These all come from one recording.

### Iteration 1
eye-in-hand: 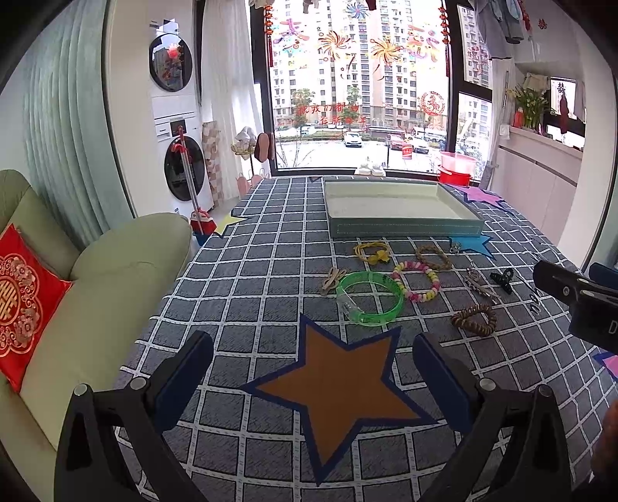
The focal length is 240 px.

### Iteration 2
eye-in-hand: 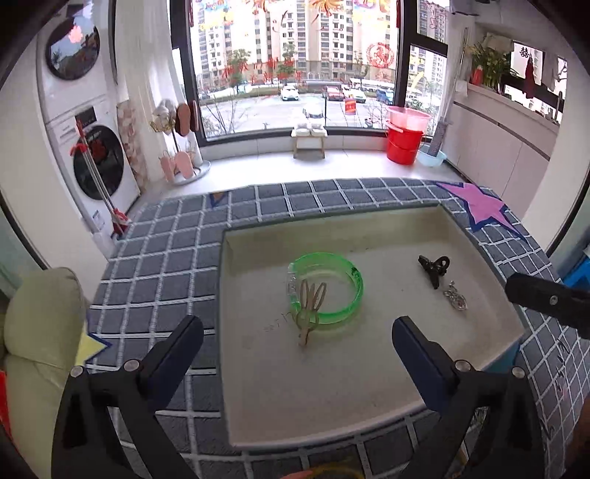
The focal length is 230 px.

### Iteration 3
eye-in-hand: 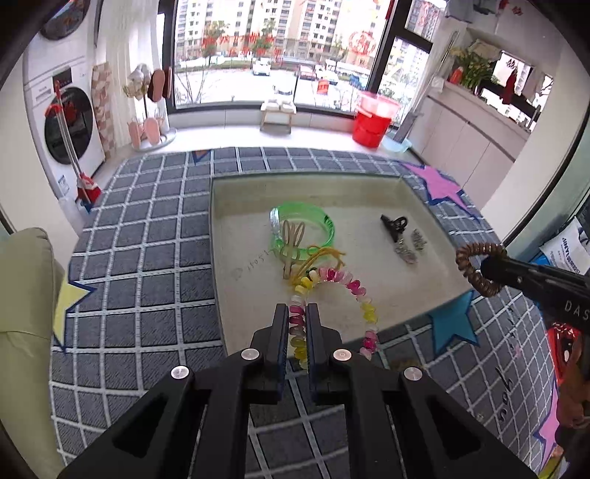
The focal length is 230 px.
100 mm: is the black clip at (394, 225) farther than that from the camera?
yep
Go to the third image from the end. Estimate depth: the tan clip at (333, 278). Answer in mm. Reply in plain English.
By my estimate, the tan clip at (333, 278) is 292 mm from the camera.
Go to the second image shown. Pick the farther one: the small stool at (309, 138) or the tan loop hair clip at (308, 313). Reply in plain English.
Of the small stool at (309, 138) and the tan loop hair clip at (308, 313), the one farther from the camera is the small stool.
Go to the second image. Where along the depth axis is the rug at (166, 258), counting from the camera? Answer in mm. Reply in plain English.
The picture puts the rug at (166, 258) at a depth of 258 mm.
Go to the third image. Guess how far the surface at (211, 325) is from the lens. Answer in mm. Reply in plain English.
Relative to the camera, the surface at (211, 325) sits at a depth of 180 mm.
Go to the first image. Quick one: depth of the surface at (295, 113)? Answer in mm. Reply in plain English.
Measured from the camera, the surface at (295, 113) is 1901 mm away.
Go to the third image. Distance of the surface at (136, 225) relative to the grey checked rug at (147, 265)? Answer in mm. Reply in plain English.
Taking depth into account, the grey checked rug at (147, 265) and the surface at (136, 225) are 68 mm apart.
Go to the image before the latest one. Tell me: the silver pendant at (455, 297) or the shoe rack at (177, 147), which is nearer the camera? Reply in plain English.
Of the silver pendant at (455, 297) and the shoe rack at (177, 147), the lower depth value goes to the silver pendant.
